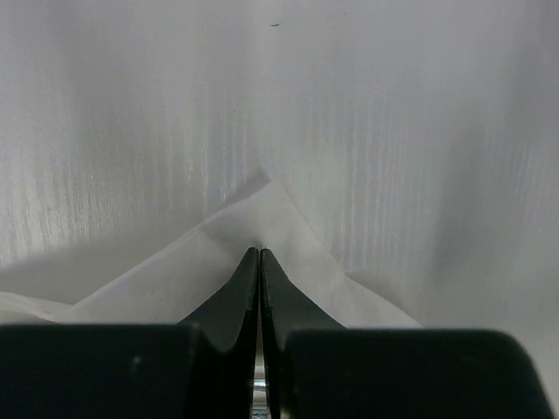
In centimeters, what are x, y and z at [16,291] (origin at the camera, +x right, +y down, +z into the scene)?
(-9.4, 3.0, 13.8)

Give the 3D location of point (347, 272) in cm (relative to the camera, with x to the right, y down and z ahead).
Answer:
(2.8, 2.6, 16.3)

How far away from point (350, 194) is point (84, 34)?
0.352ft

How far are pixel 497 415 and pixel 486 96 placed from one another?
15.5 cm

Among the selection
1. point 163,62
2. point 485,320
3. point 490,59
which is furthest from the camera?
point 485,320

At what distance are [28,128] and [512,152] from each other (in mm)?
183

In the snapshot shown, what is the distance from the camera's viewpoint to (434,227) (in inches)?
6.58

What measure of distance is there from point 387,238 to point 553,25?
0.104 m

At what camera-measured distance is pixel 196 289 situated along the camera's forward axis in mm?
151

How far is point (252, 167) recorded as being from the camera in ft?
0.476

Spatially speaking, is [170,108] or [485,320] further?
[485,320]

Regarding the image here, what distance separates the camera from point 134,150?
0.135 metres

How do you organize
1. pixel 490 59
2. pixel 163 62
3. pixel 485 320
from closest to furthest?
pixel 163 62, pixel 490 59, pixel 485 320

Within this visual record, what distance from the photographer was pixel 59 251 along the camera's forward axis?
0.137m

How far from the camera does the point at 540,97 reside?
163mm

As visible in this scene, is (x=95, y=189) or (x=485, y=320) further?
(x=485, y=320)

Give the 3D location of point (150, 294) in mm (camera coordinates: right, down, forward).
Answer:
(-49, 32, 148)

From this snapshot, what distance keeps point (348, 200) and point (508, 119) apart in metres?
0.074

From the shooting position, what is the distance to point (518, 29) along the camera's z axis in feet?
0.506

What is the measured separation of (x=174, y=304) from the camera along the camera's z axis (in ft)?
0.495

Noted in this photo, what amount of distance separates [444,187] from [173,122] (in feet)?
0.358

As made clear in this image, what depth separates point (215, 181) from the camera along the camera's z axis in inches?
5.64
